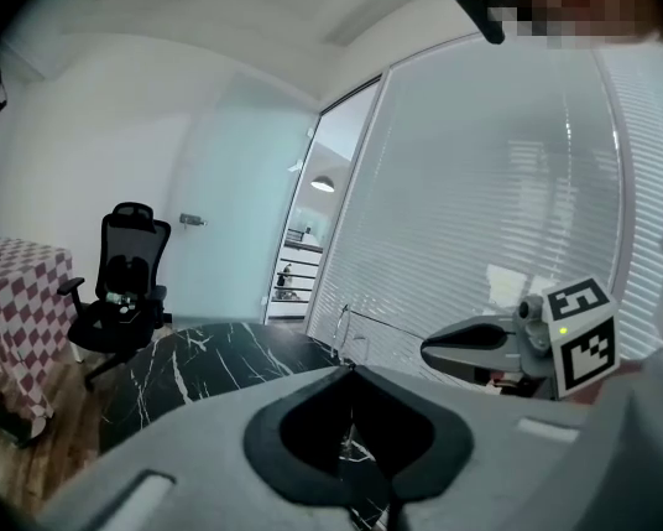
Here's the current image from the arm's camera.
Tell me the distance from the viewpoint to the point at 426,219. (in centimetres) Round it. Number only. 60
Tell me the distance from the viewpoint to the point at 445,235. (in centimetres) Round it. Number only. 54
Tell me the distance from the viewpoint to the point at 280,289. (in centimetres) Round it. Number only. 235
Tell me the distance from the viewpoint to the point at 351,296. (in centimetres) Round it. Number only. 85
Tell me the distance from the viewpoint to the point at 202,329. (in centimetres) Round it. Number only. 62
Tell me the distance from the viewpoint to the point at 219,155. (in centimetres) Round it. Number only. 139
